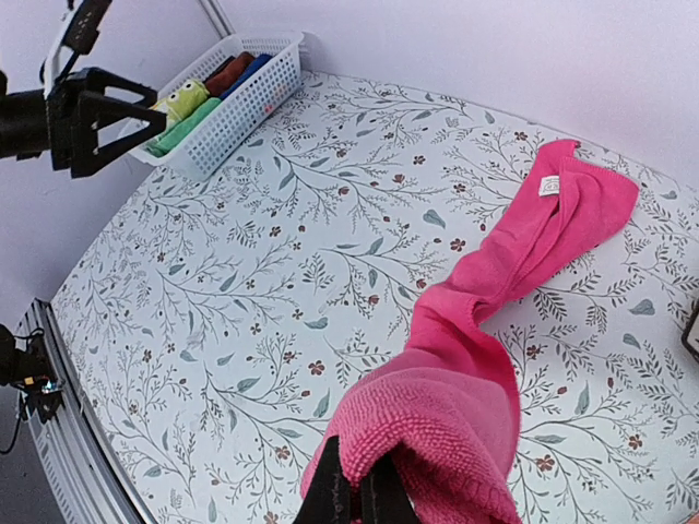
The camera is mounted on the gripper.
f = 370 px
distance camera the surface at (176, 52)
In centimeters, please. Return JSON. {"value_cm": 65.9}
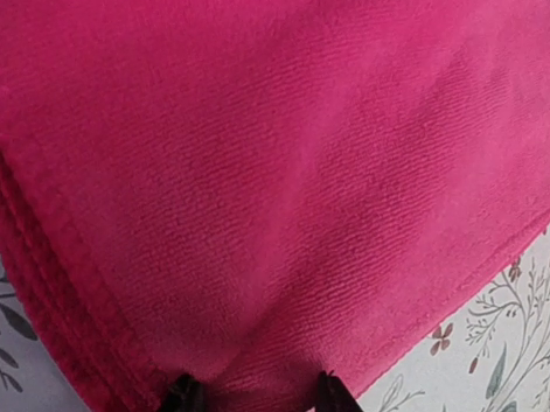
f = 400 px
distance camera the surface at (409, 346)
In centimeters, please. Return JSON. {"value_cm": 12.2}
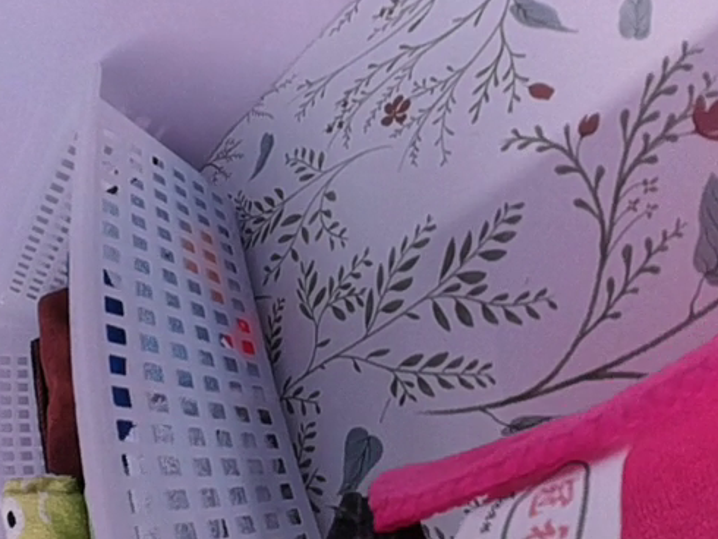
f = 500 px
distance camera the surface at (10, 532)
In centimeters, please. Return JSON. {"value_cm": 19.6}
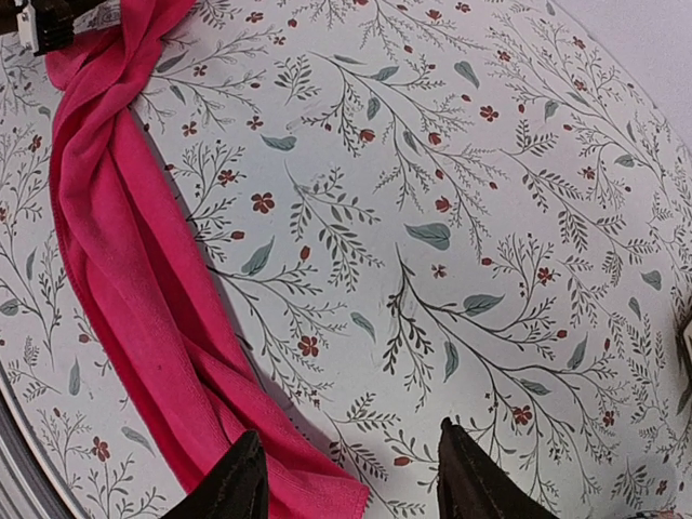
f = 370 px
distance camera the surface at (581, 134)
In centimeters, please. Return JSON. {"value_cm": 28.6}
